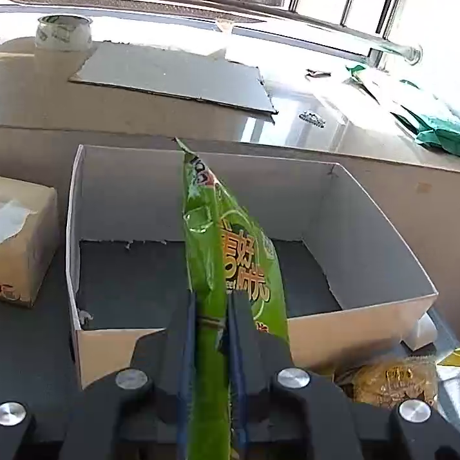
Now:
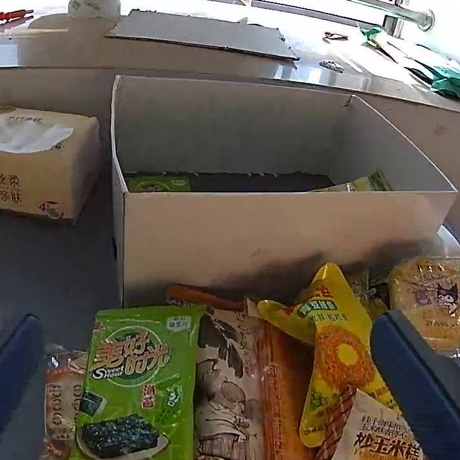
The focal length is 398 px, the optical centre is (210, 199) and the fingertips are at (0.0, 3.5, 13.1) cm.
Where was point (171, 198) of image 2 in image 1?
[123, 334]
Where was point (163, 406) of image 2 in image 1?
out of view
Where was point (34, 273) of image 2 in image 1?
out of view
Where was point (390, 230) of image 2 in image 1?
[361, 335]
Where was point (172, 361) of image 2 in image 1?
out of view
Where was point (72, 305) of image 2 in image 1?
[33, 402]
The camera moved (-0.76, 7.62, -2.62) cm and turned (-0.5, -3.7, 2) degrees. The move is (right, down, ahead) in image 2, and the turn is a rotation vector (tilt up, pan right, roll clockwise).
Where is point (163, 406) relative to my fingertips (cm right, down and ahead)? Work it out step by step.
Same point in image 1: out of view, so can't triangulate
Estimated depth ≈ 20.1 cm
Right of the camera ≈ -2.6 cm
Down from the camera ≈ 11.7 cm
From the fingertips = (right, down, depth) − fingertips = (-2.6, 11.7, 20.1) − (0.0, 3.5, 13.1) = (-2.6, 8.2, 7.0) cm
Between the fingers? no
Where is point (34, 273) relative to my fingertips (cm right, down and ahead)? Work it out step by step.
Same point in image 1: out of view, so can't triangulate
Estimated depth ≈ 31.7 cm
Right of the camera ≈ -15.2 cm
Down from the camera ≈ 6.4 cm
From the fingertips = (right, down, depth) − fingertips = (-15.2, 6.4, 31.7) − (0.0, 3.5, 13.1) = (-15.2, 2.9, 18.6) cm
Between the fingers? no
